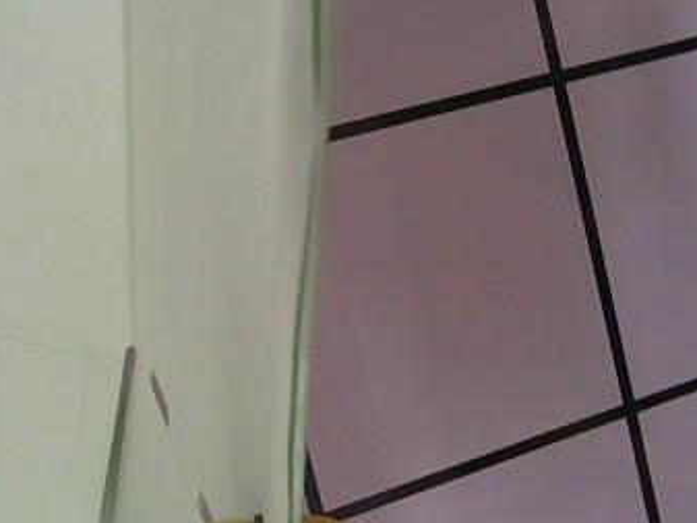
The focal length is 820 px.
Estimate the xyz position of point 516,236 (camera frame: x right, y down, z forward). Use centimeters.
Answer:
(4.7, -0.7, 23.8)

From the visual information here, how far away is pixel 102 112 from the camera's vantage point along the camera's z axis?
0.615ft

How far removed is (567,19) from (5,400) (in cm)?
18.5

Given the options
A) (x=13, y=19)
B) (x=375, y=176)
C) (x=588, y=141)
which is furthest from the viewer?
(x=588, y=141)

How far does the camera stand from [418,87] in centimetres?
22.6

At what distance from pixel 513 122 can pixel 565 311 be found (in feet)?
0.184

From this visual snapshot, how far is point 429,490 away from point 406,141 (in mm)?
97

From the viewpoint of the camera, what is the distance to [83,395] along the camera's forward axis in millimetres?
192

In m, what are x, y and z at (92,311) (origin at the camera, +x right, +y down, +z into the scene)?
(-0.062, 0.012, 0.192)

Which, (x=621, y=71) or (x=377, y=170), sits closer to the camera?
(x=377, y=170)

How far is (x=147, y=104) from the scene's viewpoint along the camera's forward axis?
181 mm

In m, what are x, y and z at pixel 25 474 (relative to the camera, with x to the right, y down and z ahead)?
(-0.078, 0.052, 0.189)

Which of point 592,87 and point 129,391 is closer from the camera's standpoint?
point 129,391

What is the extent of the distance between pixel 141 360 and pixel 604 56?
6.22 inches

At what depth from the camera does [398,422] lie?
0.745ft

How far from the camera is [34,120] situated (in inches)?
7.26

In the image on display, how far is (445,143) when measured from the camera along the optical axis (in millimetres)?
230

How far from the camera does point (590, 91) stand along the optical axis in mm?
244

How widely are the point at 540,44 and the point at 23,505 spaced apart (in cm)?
18.5

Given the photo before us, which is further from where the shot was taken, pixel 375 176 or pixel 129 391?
pixel 375 176

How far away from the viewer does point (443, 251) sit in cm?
23.0

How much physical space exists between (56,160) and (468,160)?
0.365ft

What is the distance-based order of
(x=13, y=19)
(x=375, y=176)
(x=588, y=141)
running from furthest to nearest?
1. (x=588, y=141)
2. (x=375, y=176)
3. (x=13, y=19)
